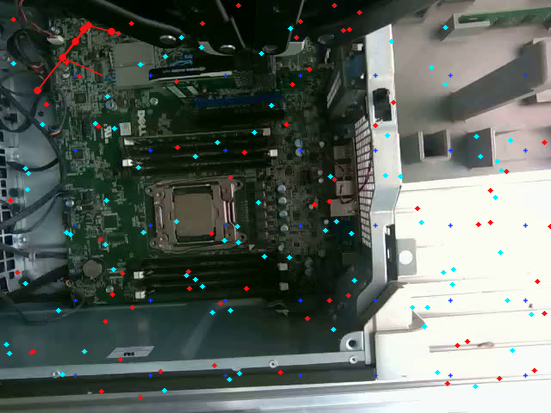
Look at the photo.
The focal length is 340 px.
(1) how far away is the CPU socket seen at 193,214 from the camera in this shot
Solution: 0.351 meters
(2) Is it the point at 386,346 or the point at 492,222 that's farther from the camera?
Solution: the point at 492,222
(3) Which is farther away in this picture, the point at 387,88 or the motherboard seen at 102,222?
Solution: the motherboard seen at 102,222
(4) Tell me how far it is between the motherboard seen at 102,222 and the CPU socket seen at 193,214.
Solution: 0.100 meters
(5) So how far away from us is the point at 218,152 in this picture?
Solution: 0.353 meters
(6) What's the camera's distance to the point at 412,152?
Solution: 0.344 meters
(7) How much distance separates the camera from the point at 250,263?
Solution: 0.358 meters
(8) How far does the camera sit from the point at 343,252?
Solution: 0.343 meters
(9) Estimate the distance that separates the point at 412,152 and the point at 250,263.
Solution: 0.201 meters
